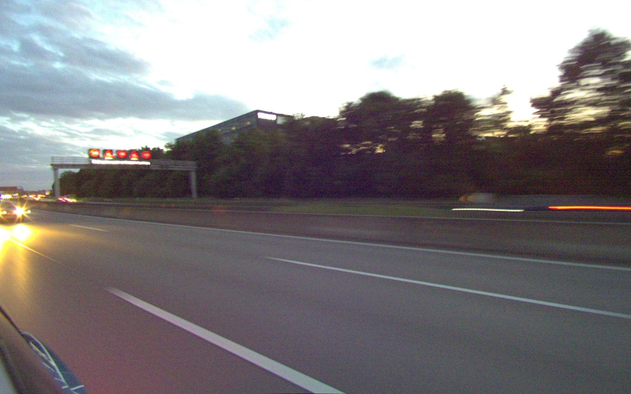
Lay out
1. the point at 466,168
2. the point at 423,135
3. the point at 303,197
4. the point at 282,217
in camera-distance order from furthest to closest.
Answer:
the point at 303,197
the point at 423,135
the point at 466,168
the point at 282,217

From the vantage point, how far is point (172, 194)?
7358 cm

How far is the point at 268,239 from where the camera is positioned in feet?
38.4

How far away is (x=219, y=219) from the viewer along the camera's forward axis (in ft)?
55.2

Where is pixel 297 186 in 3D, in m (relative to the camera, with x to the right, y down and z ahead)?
(-1.95, -1.46, 48.78)

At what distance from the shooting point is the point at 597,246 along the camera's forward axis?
286 inches

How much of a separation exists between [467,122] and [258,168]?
3304 cm

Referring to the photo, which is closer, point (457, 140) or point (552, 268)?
point (552, 268)

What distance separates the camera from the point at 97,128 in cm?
5109

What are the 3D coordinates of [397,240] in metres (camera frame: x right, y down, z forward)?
(2.71, 1.37, 10.22)

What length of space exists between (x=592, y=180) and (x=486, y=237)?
2829 centimetres

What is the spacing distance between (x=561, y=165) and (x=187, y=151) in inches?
2672

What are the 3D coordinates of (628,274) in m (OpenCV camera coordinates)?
(5.70, 1.38, 5.87)

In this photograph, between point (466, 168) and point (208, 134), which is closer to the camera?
point (466, 168)

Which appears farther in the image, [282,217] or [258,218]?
[258,218]

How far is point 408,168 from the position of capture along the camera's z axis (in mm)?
36916

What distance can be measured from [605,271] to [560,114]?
3002cm

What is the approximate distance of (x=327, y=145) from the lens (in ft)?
154

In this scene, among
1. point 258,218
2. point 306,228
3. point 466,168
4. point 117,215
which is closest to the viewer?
point 306,228

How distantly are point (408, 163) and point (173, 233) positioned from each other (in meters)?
28.5

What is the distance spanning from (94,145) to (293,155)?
104ft

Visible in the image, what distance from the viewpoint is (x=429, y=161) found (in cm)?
3668

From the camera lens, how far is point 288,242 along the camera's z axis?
10.9m
